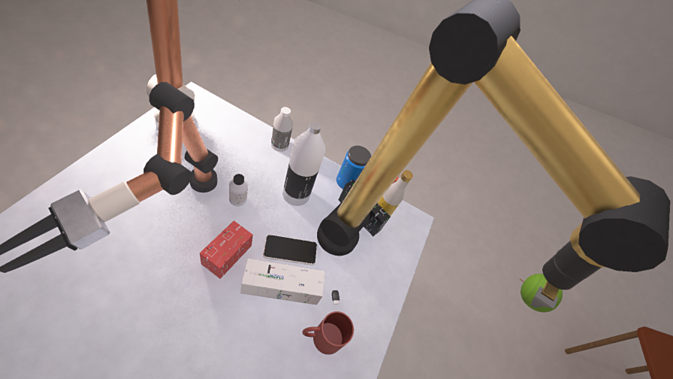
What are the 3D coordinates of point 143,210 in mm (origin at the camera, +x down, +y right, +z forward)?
(59, -530, 950)

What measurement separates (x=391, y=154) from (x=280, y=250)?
0.466 m

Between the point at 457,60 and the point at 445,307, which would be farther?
the point at 445,307

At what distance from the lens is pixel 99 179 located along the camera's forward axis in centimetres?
97.0

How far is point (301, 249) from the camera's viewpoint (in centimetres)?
99.5

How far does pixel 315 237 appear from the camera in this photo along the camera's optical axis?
1.038 metres

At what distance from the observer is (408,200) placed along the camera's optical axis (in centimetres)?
226.6

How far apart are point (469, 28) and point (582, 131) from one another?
20.9cm

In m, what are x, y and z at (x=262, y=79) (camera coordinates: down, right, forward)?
(-0.824, -0.554, 2.584)

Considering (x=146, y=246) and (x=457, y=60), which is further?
(x=146, y=246)

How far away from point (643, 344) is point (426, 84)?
5.852ft

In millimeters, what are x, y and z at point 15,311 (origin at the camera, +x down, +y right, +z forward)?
(265, -697, 749)

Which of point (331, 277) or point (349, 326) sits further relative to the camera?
point (331, 277)

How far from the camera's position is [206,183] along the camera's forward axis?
100.8 cm

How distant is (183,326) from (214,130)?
0.637m

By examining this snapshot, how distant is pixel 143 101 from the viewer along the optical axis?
85.88 inches

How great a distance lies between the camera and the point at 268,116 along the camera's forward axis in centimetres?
238.2

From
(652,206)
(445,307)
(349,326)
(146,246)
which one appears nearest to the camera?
(652,206)

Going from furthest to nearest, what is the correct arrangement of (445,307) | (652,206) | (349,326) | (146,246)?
(445,307) → (146,246) → (349,326) → (652,206)

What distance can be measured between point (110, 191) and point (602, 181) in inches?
31.29

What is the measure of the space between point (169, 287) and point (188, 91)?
1.886 ft

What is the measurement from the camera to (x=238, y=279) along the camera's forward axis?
909 millimetres

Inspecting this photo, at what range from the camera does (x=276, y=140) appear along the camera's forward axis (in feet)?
3.775
